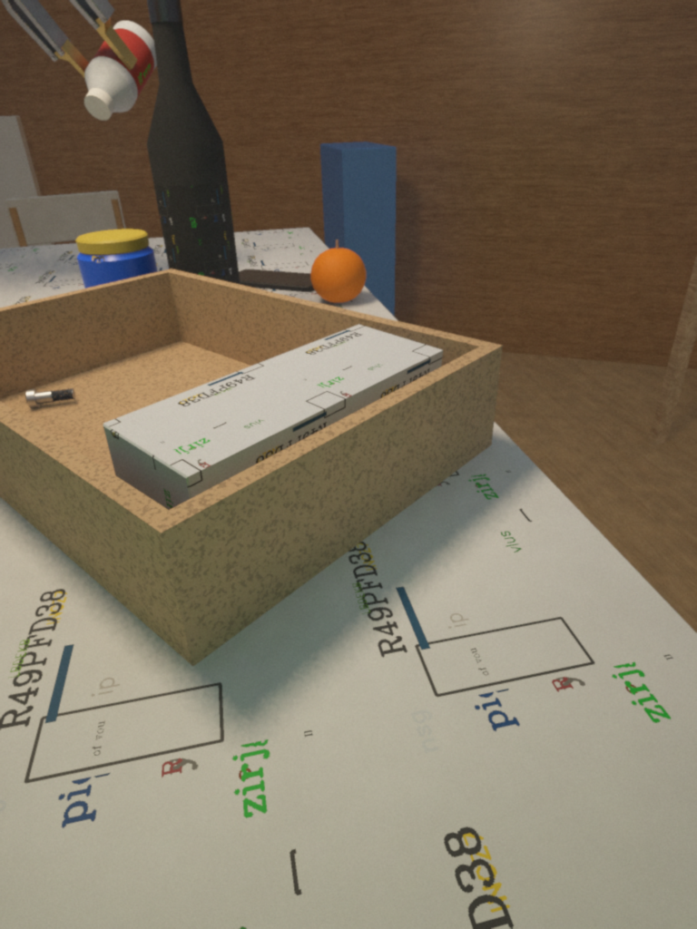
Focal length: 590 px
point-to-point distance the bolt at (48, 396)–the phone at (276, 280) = 41.7cm
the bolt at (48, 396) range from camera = 49.4cm
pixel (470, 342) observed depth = 39.6cm
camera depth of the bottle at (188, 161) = 57.9cm
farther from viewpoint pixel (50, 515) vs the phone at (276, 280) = the phone at (276, 280)
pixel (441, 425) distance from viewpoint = 36.4cm
